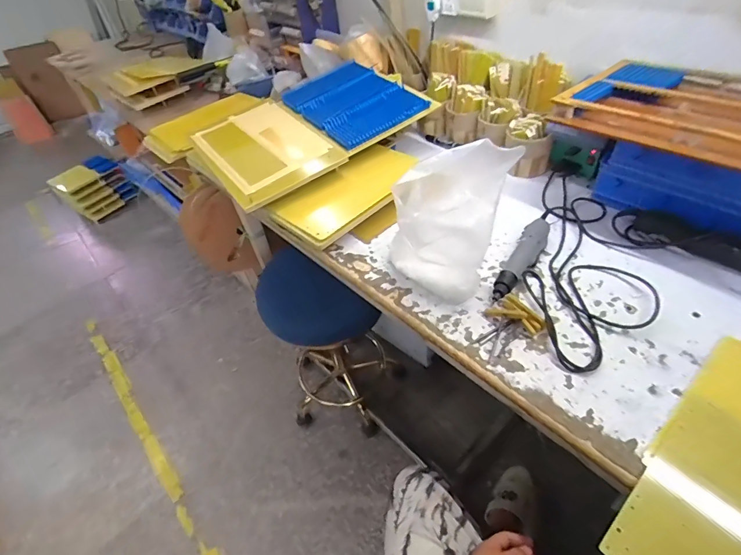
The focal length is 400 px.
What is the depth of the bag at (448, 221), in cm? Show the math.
Edge pixels: (488, 139), (435, 295)
Actual size parallel to the image plane: about 25.2 cm
Size in the image = sqrt((488 - 435)^2 + (295 - 139)^2) = 165 px
Distance = focal length * actual size / size in the image = 400 * 25.2 / 165 = 61.1 cm
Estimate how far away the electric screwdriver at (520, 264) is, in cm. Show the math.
Edge pixels: (544, 218), (494, 301)
Actual size parallel to the image plane: about 16.6 cm
Size in the image = sqrt((544 - 494)^2 + (301 - 218)^2) = 97 px
Distance = focal length * actual size / size in the image = 400 * 16.6 / 97 = 68.5 cm
